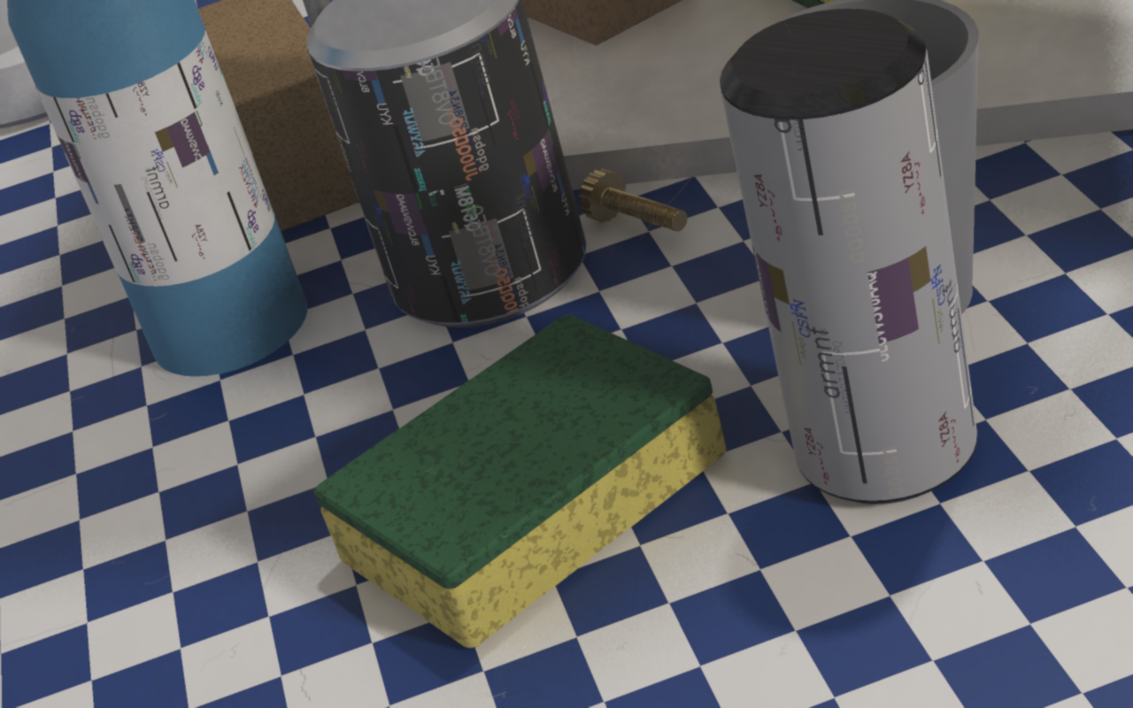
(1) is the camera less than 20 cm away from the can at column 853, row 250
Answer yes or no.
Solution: no
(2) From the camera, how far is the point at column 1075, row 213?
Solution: 62.6 cm
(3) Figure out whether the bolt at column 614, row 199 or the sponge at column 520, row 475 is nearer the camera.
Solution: the sponge
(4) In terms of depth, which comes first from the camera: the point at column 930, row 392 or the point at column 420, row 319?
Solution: the point at column 930, row 392
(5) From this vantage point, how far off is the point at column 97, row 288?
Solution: 74.1 cm
